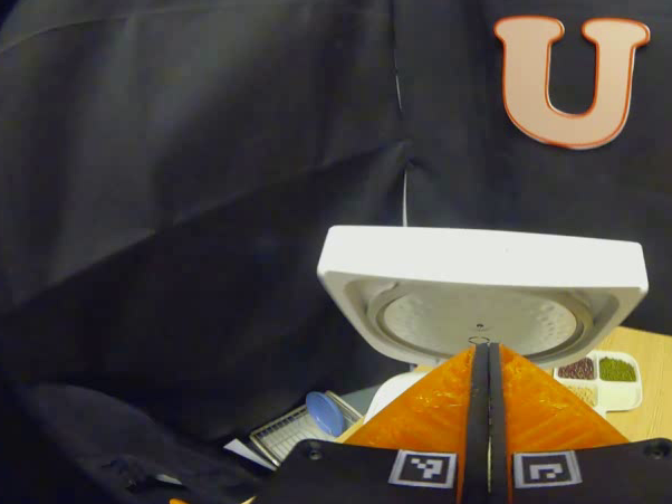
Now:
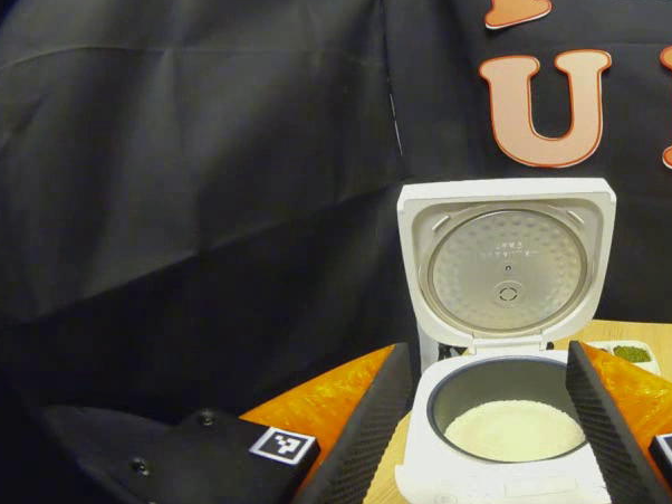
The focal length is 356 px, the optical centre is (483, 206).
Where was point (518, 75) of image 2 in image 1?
[538, 39]
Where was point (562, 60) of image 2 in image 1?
[591, 28]
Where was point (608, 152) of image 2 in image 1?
[632, 139]
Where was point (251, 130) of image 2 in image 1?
[223, 93]
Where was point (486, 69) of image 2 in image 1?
[502, 28]
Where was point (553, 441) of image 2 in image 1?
hidden
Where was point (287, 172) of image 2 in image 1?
[263, 138]
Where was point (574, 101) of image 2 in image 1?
[600, 76]
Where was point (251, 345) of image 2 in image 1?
[221, 322]
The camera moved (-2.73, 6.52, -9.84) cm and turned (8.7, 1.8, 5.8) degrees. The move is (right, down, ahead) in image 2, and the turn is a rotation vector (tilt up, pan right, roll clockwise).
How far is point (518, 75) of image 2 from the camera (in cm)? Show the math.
Same point in image 1: (538, 39)
Lens distortion: too large to triangulate
Estimated depth ≈ 84.8 cm
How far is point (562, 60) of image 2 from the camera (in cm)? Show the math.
Same point in image 1: (591, 28)
Lens distortion: too large to triangulate
Estimated depth ≈ 77.8 cm
